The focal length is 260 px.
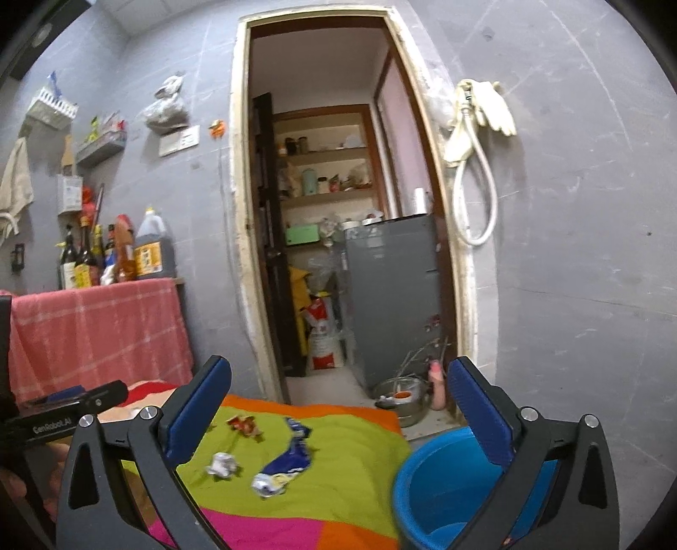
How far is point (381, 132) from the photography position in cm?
186.2

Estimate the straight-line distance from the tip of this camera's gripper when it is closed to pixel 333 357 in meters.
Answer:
1.636

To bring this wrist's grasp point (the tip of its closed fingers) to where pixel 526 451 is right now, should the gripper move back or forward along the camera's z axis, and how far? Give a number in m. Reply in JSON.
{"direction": "back", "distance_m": 0.084}

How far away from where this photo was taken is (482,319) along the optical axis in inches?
31.95

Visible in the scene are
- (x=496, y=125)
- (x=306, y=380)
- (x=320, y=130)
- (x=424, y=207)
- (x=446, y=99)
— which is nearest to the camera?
(x=496, y=125)

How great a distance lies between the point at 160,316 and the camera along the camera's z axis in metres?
0.581

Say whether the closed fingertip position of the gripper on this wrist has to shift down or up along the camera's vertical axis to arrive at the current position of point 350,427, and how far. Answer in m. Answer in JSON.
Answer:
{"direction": "down", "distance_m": 0.179}

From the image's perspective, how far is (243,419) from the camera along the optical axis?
351mm

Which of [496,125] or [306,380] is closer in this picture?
[496,125]

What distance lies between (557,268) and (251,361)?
3.095 ft

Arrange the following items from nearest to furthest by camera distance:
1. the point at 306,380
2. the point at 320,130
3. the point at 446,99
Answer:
the point at 446,99 < the point at 306,380 < the point at 320,130

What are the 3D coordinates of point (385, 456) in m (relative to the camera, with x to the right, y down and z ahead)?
(0.067, 0.235, 0.290)

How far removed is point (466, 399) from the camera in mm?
88

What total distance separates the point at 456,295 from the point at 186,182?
101.8 centimetres

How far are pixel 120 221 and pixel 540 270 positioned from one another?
1.351m

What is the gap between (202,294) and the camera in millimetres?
761

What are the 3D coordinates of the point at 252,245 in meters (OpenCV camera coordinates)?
(-0.265, -0.118, 0.794)

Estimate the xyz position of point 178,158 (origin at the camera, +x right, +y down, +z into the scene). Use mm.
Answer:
(-557, -439, 721)

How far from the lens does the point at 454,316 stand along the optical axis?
2.889 ft

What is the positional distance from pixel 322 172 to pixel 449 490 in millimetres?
2196

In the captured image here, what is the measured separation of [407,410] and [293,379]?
34.19 inches

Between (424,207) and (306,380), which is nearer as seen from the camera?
(424,207)

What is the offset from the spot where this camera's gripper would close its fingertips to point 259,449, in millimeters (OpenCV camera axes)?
(-107, 194, 165)

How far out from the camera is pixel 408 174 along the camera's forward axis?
1.570 meters

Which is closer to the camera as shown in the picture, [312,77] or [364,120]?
[312,77]

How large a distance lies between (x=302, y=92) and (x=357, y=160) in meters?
0.815

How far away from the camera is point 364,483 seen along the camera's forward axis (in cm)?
22.7
